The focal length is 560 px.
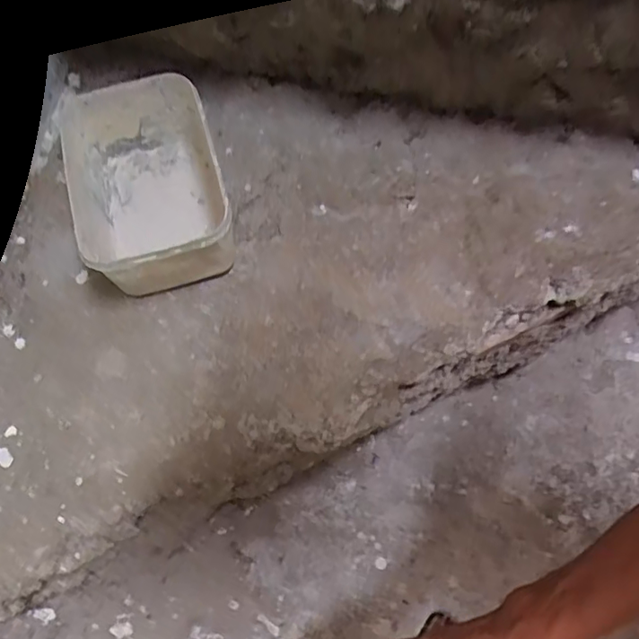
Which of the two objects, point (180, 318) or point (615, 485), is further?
point (615, 485)

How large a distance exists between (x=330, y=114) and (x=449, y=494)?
465 millimetres

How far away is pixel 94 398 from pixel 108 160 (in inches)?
10.60

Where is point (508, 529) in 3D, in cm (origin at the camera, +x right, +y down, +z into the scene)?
(22.1, 24.5, 65.8)

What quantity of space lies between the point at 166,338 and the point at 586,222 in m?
0.427

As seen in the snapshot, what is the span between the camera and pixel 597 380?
719mm

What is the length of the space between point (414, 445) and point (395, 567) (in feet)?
0.460

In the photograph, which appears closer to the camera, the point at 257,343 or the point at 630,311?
the point at 257,343

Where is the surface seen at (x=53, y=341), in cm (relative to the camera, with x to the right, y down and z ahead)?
(-26.0, 2.1, 55.1)

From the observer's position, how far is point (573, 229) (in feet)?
1.806

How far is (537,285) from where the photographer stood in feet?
1.747

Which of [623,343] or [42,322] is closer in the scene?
[42,322]

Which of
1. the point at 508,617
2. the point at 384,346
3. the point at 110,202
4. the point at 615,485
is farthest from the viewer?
the point at 615,485

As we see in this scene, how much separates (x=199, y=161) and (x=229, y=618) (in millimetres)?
508

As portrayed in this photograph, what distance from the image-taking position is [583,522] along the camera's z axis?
2.160 ft

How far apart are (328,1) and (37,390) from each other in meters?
0.453

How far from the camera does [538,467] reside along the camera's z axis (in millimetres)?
685

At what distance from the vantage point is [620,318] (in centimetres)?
72.6

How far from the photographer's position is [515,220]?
0.568 meters

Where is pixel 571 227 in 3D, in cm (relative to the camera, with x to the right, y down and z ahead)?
(24.6, -9.0, 55.0)

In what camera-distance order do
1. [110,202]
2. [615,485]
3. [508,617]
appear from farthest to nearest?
[615,485] → [110,202] → [508,617]

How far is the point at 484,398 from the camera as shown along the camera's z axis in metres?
0.703

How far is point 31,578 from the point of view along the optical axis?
470mm
